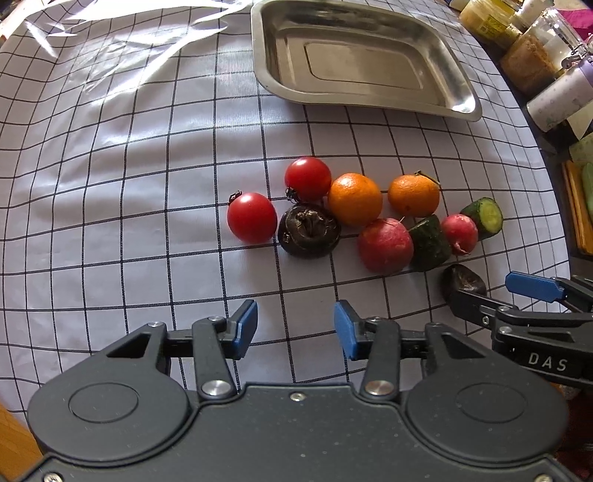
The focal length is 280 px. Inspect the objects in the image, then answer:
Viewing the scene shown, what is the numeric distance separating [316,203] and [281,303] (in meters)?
0.08

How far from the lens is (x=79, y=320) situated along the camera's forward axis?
0.550 feet

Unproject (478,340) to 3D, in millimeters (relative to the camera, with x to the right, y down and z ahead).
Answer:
(175, 97, 218)

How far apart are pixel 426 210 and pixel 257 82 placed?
195 millimetres

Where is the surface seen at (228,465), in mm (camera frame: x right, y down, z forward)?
(-13, 41, 37)

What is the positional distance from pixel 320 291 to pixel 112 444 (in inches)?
7.04

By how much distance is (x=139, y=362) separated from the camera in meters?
0.07

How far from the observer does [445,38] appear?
0.31m

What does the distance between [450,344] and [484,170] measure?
0.879 feet

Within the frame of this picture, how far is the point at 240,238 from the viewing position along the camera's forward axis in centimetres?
18.6

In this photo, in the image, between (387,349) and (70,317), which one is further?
(70,317)

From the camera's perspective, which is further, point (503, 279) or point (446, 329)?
point (503, 279)

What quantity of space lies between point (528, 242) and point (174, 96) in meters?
0.43

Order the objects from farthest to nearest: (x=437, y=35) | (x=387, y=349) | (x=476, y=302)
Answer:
(x=437, y=35), (x=476, y=302), (x=387, y=349)

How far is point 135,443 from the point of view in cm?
3.6

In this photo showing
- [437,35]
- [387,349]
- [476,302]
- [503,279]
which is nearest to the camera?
[387,349]

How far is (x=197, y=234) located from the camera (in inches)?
7.83

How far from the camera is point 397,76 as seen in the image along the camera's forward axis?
0.876 feet

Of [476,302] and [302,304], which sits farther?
[302,304]

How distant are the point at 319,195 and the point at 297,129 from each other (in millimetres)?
73

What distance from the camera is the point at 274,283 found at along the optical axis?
20.1 cm

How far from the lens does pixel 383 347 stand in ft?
0.27

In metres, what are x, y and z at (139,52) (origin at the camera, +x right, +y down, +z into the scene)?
(-0.186, -0.220, 0.225)
